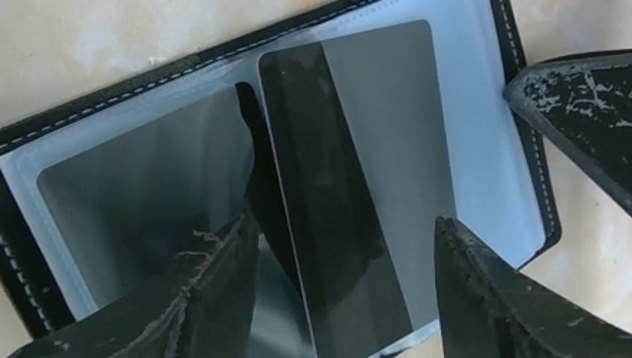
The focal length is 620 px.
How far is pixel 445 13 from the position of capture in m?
0.175

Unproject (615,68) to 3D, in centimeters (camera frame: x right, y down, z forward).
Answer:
(8.1, -3.0, 16.4)

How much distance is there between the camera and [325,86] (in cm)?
15.8

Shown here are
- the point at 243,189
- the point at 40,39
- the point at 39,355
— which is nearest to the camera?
the point at 39,355

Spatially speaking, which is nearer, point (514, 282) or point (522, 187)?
point (514, 282)

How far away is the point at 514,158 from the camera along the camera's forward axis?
0.642 ft

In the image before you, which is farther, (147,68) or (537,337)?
(147,68)

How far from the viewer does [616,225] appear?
24.0 cm

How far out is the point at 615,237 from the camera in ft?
0.786

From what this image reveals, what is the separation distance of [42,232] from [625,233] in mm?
213

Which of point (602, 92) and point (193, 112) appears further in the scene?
point (602, 92)

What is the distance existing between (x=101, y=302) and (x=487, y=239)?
0.381 ft

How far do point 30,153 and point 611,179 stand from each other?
0.138 metres

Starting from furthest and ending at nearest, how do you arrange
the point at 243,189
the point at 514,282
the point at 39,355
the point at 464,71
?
the point at 464,71 > the point at 243,189 > the point at 514,282 > the point at 39,355

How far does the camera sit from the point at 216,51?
148mm

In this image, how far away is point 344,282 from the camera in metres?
0.169

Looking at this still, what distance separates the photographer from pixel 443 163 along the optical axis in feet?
0.594

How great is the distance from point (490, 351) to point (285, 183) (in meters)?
0.078

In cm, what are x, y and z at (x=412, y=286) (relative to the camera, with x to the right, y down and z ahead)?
(2.8, 3.1, 18.1)

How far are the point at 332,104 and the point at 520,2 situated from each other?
0.083 meters

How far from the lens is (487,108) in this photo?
0.188 meters

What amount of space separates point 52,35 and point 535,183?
15.0 centimetres

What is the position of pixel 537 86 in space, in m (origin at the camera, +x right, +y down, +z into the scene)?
(0.065, -0.027, 0.178)
